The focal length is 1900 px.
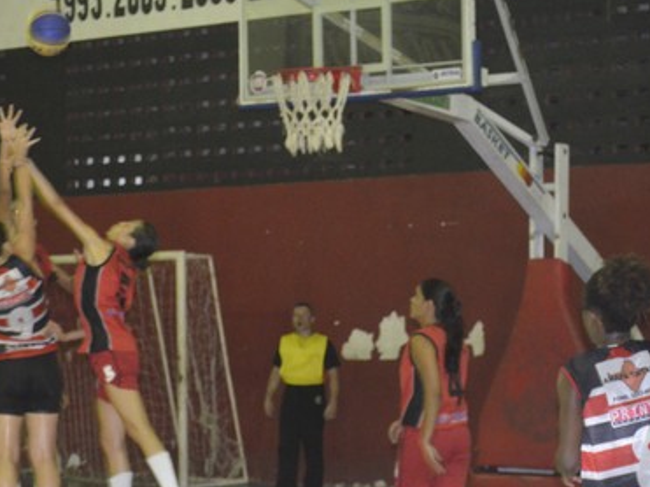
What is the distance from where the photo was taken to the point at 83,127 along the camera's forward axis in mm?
23325

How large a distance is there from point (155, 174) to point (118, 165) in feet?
1.96

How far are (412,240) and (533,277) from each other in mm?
3768

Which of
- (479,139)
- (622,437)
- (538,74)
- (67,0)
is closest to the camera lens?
(622,437)

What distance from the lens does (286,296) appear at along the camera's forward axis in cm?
2151

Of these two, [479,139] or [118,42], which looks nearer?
[479,139]

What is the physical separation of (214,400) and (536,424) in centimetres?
610

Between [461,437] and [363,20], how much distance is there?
20.1 feet

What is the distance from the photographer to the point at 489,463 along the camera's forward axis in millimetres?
16786

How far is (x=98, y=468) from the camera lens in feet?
72.4

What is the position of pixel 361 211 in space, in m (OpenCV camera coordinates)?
(0.40, -0.35, 20.95)

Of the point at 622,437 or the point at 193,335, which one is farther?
the point at 193,335

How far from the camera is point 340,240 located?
2109cm

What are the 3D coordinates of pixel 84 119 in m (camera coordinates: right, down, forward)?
(-2.95, -1.52, 23.33)

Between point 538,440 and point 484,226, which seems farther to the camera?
point 484,226

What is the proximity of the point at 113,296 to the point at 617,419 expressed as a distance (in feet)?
22.2

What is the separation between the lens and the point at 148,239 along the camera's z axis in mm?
12810

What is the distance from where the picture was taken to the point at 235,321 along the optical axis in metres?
21.9

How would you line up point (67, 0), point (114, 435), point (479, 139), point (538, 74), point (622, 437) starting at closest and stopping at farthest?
point (622, 437) → point (114, 435) → point (479, 139) → point (538, 74) → point (67, 0)

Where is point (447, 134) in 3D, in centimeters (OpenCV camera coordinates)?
(130, -116, 2036)

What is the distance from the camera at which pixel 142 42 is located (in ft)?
74.6

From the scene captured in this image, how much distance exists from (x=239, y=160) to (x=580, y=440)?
50.8ft

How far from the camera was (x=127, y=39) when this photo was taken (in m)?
22.9
